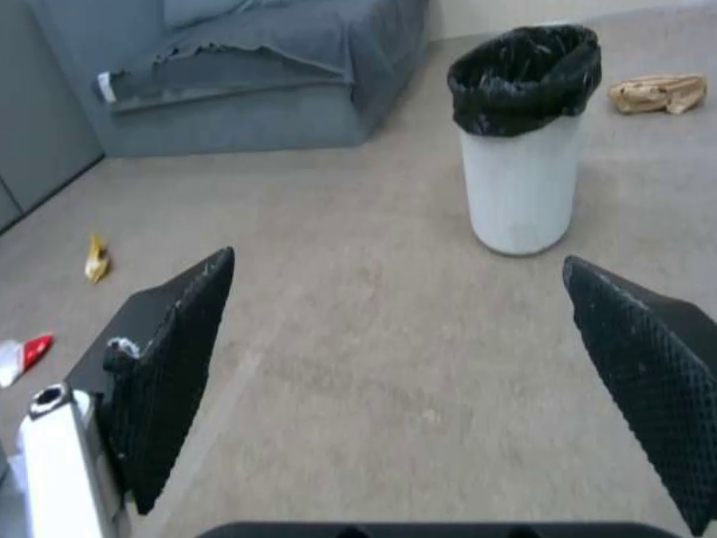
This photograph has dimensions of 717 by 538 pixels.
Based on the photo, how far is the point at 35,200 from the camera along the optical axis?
1614mm

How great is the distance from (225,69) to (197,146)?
1.159 ft

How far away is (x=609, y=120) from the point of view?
38.50 inches

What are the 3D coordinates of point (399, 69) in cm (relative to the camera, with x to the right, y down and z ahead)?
(14.4, -51.6, 136.0)

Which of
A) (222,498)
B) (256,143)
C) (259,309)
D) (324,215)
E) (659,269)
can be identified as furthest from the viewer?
(256,143)

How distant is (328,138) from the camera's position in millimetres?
1256

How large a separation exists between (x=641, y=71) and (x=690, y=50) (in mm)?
148

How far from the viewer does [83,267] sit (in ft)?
3.827

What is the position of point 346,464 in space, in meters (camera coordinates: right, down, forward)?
(-0.017, 0.211, 0.561)

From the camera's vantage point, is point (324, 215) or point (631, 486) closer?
point (631, 486)

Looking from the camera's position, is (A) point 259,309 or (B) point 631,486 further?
(A) point 259,309

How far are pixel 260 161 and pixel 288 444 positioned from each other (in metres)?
0.904

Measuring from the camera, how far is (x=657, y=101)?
0.936m

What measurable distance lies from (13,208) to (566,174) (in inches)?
77.42

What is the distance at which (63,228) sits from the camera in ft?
4.598

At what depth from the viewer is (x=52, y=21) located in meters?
1.515

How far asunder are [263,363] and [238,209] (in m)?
0.524

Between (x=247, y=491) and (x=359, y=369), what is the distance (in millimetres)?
222

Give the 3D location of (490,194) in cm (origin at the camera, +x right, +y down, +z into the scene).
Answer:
(23.9, -10.0, 71.2)

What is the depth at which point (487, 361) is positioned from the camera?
0.616m

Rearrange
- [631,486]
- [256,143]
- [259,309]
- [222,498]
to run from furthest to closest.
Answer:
[256,143] → [259,309] → [222,498] → [631,486]

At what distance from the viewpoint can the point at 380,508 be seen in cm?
51.0
